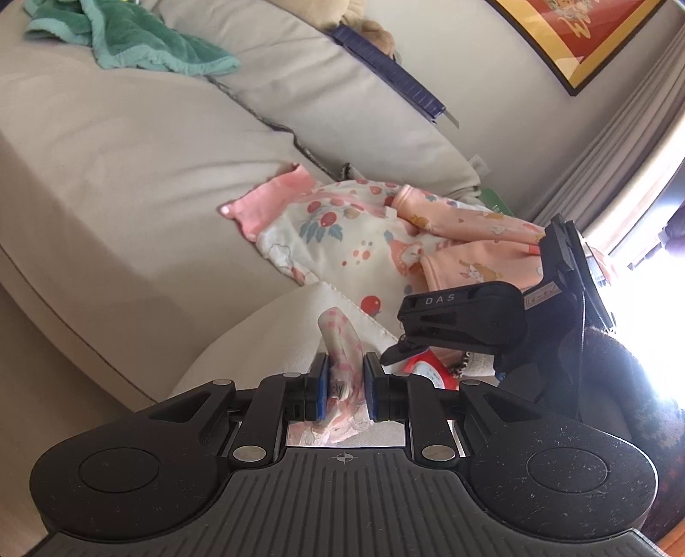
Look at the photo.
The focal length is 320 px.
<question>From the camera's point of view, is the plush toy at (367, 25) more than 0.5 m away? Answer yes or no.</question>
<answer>Yes</answer>
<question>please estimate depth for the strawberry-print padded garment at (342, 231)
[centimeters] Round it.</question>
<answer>Roughly 40 cm</answer>
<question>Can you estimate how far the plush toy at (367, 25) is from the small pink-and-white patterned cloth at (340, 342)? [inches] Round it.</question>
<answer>Roughly 35 in</answer>
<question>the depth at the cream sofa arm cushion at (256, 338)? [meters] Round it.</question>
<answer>Roughly 0.24 m</answer>
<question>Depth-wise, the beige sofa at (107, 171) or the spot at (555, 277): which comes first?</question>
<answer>The spot at (555, 277)</answer>
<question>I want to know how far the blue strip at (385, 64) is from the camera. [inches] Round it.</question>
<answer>Roughly 26 in</answer>
